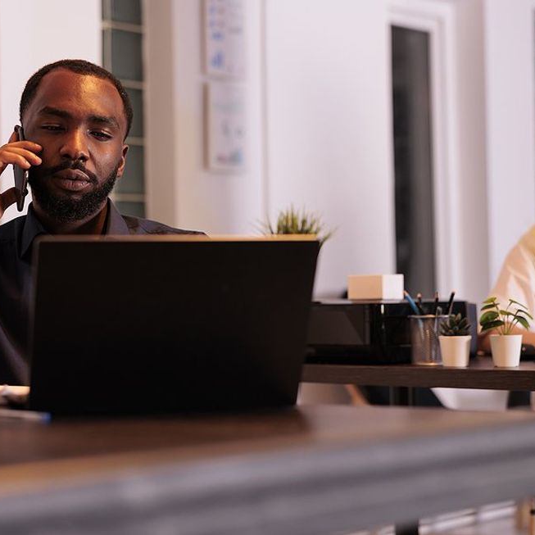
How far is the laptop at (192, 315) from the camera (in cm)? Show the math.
Edge pixels: (31, 326), (309, 326)
True size parallel to the image plane: about 29.3 cm
Apparent size = 309 - 31 = 278 px
Focal length: about 1170 px
Distance = focal length * true size / apparent size = 1170 * 29.3 / 278 = 123.3 cm
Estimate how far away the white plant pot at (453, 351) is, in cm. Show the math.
Edge pixels: (455, 335), (455, 368)
True size parallel to the image plane: about 6.8 cm
Apparent size = 368 - 335 = 33 px
Distance = focal length * true size / apparent size = 1170 * 6.8 / 33 = 241.1 cm
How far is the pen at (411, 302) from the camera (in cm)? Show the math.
Edge pixels: (403, 290), (420, 314)
True size parallel to the image plane: about 6.6 cm
Apparent size = sqrt((420 - 403)^2 + (314 - 290)^2) = 29 px
Distance = focal length * true size / apparent size = 1170 * 6.6 / 29 = 266.3 cm
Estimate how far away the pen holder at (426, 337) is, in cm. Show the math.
Edge pixels: (425, 314), (425, 365)
True size parallel to the image plane: about 11.1 cm
Apparent size = 365 - 314 = 51 px
Distance = focal length * true size / apparent size = 1170 * 11.1 / 51 = 254.6 cm
